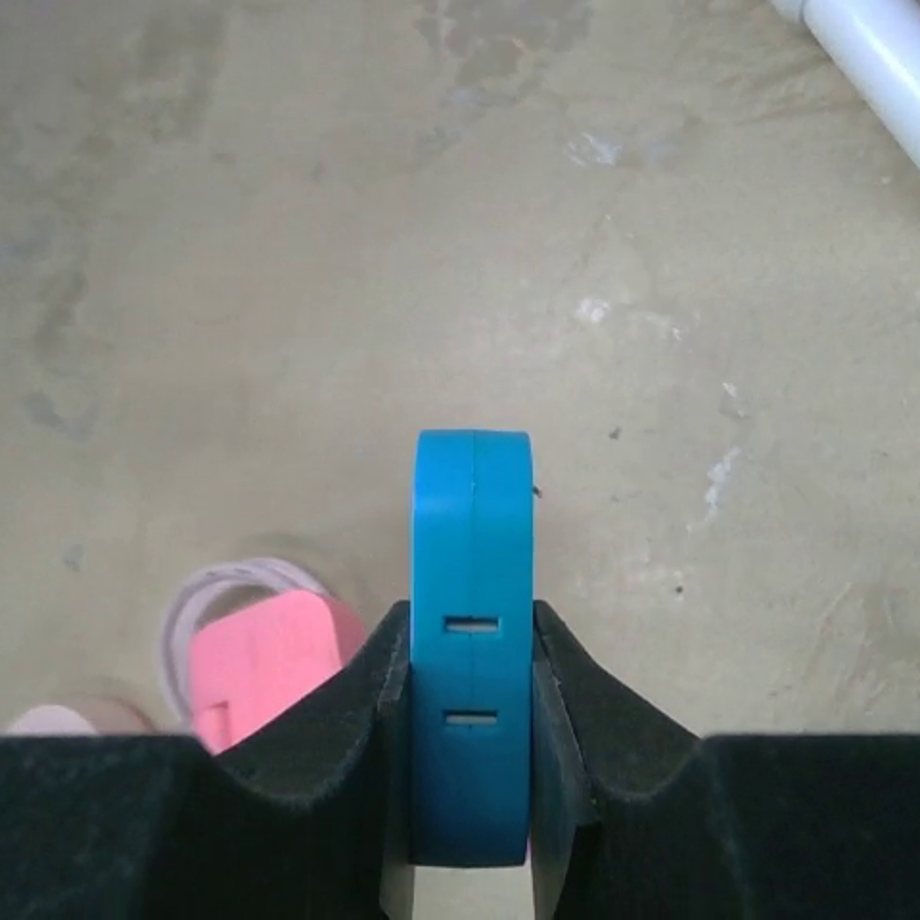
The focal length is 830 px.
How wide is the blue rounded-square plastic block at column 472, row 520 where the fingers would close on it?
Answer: 0.6 in
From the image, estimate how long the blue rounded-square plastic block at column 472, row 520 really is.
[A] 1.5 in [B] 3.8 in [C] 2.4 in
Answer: C
